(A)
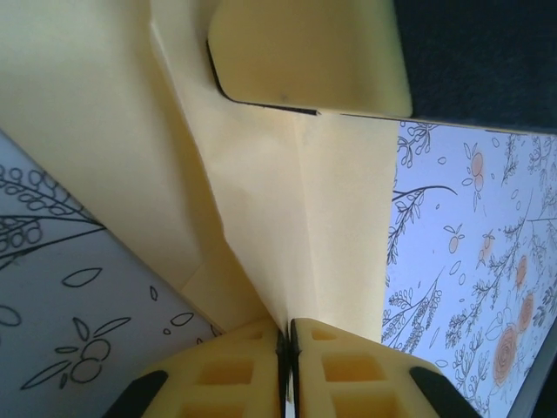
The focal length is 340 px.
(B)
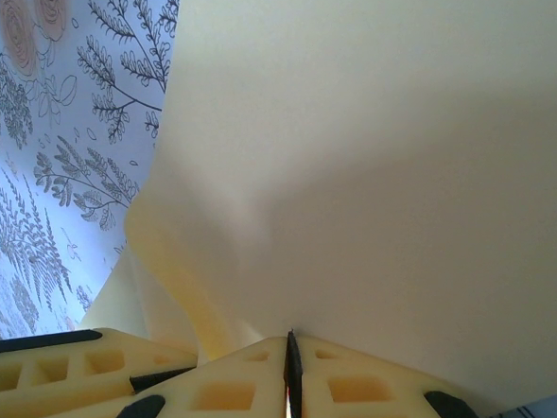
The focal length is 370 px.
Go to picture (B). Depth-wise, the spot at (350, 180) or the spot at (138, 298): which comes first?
The spot at (350, 180)
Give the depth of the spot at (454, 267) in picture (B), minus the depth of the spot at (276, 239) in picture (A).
-3.0 cm
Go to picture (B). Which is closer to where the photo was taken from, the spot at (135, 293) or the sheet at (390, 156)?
The sheet at (390, 156)
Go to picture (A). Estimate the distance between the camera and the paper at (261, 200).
Approx. 8.5 cm
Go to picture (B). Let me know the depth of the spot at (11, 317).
Approx. 37.2 cm
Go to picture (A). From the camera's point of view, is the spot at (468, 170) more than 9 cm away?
Yes
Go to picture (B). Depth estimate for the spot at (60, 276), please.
Approx. 21.7 cm
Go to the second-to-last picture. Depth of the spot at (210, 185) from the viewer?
Approx. 7.7 cm
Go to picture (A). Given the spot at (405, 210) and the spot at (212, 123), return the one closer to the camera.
The spot at (212, 123)
